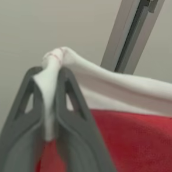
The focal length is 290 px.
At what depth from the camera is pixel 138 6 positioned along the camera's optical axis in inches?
17.53

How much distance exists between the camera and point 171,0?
1.469 ft

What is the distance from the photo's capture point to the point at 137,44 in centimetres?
48.4

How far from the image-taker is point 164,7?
0.453 metres

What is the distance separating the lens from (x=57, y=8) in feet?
1.417

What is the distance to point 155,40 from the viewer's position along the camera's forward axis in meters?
0.481

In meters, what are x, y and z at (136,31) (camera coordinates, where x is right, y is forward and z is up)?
(0.081, 0.471, 0.088)

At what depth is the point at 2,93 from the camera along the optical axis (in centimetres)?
50.6

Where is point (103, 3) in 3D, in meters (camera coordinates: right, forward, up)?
(0.027, 0.435, 0.127)

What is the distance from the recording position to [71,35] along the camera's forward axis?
18.08 inches

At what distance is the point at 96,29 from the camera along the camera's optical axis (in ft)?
1.504
